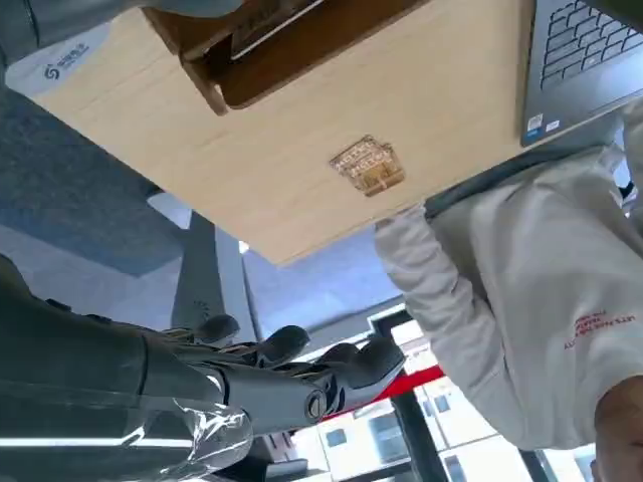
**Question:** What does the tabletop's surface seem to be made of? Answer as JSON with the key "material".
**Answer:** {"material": "light wood or wood-look laminate"}

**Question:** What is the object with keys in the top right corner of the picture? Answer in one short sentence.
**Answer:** It is a grey laptop.

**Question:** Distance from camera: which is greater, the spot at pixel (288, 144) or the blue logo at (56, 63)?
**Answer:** spot at pixel (288, 144)

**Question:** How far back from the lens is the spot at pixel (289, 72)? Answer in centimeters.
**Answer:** 19.9

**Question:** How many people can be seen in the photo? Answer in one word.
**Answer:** One

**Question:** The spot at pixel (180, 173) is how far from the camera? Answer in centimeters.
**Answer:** 43.1

